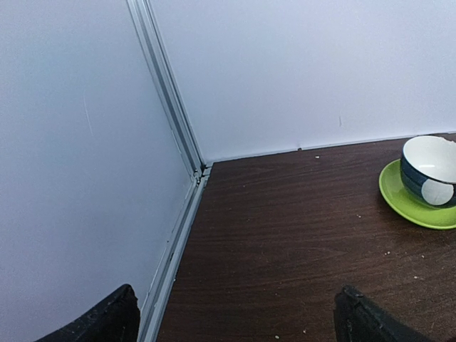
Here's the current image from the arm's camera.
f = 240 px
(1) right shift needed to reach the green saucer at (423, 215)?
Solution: yes
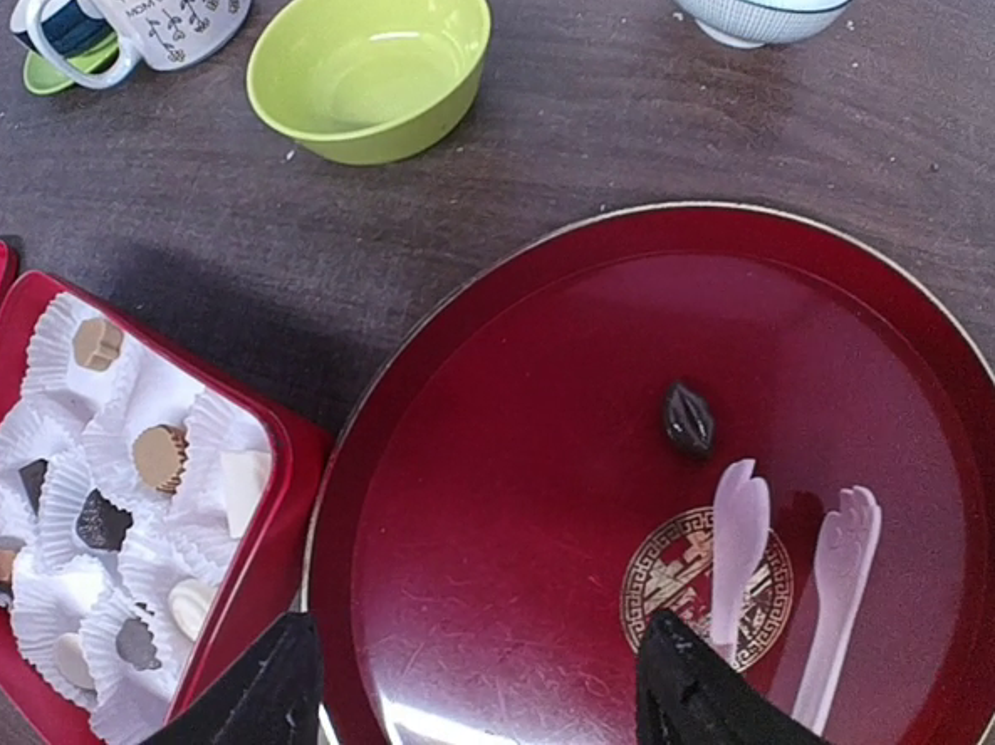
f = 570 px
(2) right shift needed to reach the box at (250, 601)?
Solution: no
